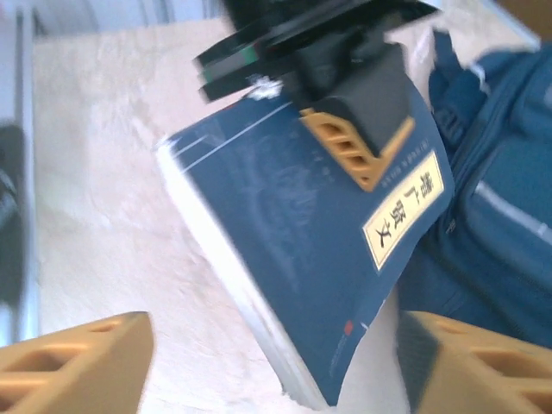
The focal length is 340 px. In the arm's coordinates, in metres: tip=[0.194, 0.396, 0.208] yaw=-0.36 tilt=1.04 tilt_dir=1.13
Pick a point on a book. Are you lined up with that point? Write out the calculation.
Book: pixel (302, 260)
Where the gripper would land, going straight down: (263, 354)
Error right in the picture ≈ 0.015 m
Error up in the picture ≈ 0.036 m
Picture right, in the arm's axes = (cos(yaw), sin(yaw)) = (cos(-0.36), sin(-0.36)) = (0.936, -0.352)
Picture up, in the arm's axes = (-sin(yaw), cos(yaw)) = (0.352, 0.936)
Move = error right · picture right + error up · picture up = 0.015 · (0.936, -0.352) + 0.036 · (0.352, 0.936) = (0.027, 0.028) m
Goal = tip + move = (0.194, 0.396) + (0.027, 0.028) = (0.221, 0.424) m
Length of the move = √(0.027² + 0.028²) = 0.039 m
Lined up (within 0.02 m)? 0.039 ≥ 0.02, so no
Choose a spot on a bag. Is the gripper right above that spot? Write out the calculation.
Bag: pixel (500, 191)
Where the gripper would land, going straight down: (263, 354)
Error right in the picture ≈ 0.210 m
Error up in the picture ≈ 0.146 m
Picture right, in the arm's axes = (cos(yaw), sin(yaw)) = (cos(-0.36), sin(-0.36)) = (0.936, -0.352)
Picture up, in the arm's axes = (-sin(yaw), cos(yaw)) = (0.352, 0.936)
Move = error right · picture right + error up · picture up = 0.210 · (0.936, -0.352) + 0.146 · (0.352, 0.936) = (0.248, 0.063) m
Goal = tip + move = (0.194, 0.396) + (0.248, 0.063) = (0.442, 0.459) m
Length of the move = √(0.248² + 0.063²) = 0.256 m
Lined up (within 0.02 m)? 0.256 ≥ 0.02, so no
